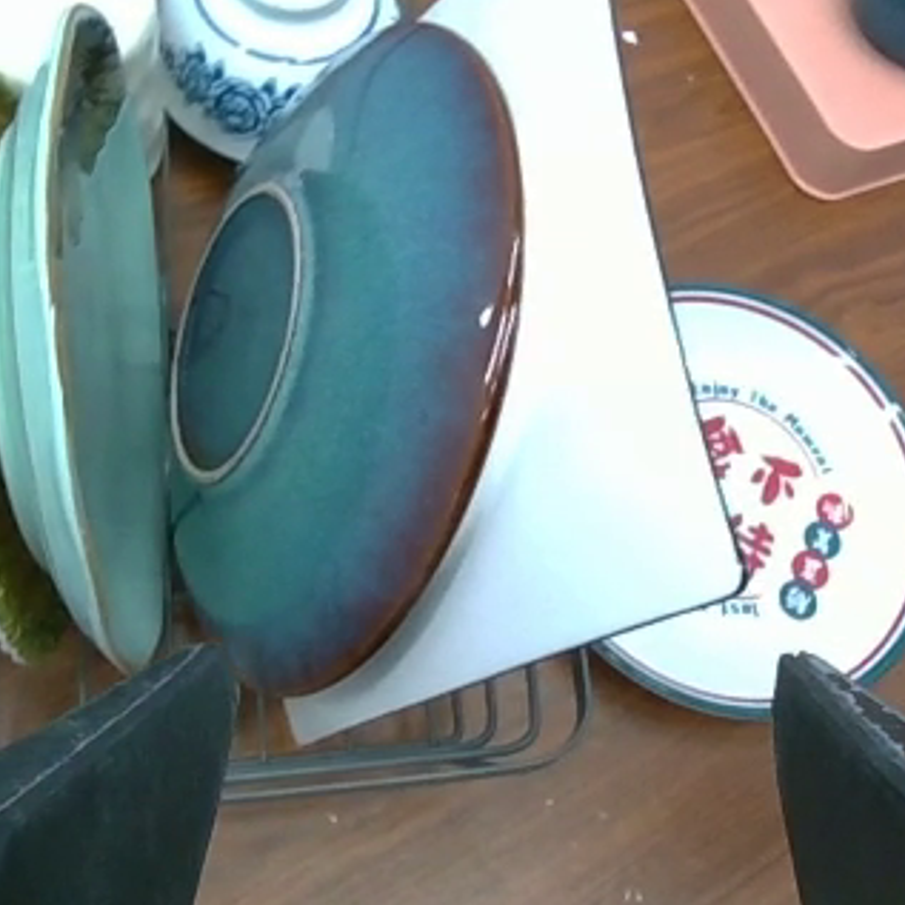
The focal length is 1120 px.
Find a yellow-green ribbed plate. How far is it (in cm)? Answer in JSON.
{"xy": [18, 598], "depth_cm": 29.2}
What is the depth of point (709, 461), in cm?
25.2
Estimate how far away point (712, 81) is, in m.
0.60
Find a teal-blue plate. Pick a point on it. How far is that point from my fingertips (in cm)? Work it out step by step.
Where the fingertips would meet: pixel (499, 670), depth ~ 14.8 cm
Teal-blue plate: pixel (349, 326), depth ~ 29.9 cm
Ahead = object depth - fingertip depth = 29.9 - 14.8 = 15.1 cm
Right of the fingertips ~ -4.9 cm
Down from the fingertips ~ -6.7 cm
Total distance = sqrt(ahead**2 + right**2 + down**2) = sqrt(15.1**2 + (-4.9)**2 + (-6.7)**2) = 17.2 cm
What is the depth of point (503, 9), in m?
0.31
